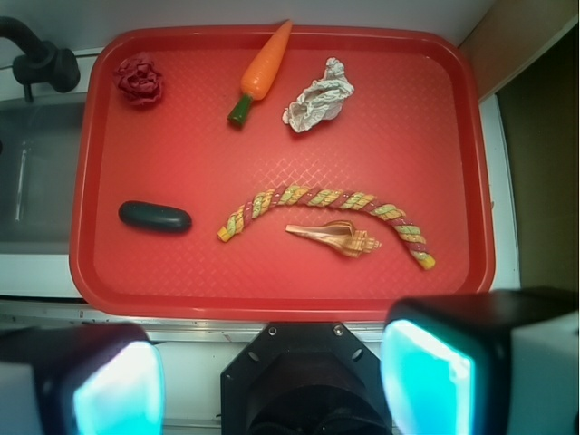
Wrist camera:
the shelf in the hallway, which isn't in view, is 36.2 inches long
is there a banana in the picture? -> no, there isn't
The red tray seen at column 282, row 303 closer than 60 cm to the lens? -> Yep
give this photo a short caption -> assorted small objects on a red tray
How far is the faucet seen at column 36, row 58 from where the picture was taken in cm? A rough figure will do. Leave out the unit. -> 24
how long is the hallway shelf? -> 36.2 inches
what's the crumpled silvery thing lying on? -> the red tray
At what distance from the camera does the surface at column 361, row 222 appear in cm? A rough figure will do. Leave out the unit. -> 27
